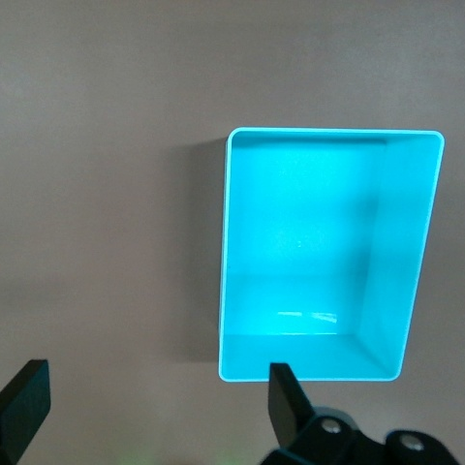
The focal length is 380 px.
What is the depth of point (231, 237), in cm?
53.9
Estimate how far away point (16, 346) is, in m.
0.582
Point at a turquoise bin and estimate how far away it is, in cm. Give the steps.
Position in the image: (327, 207)
Endpoints: (223, 251), (421, 259)
Apparent size = sqrt((421 - 223)**2 + (259 - 251)**2) = 198 px
Physical size ~ 25.0 cm
Depth = focal length * physical size / apparent size = 380 * 25.0 / 198 = 48.0 cm
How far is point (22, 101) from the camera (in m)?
0.485
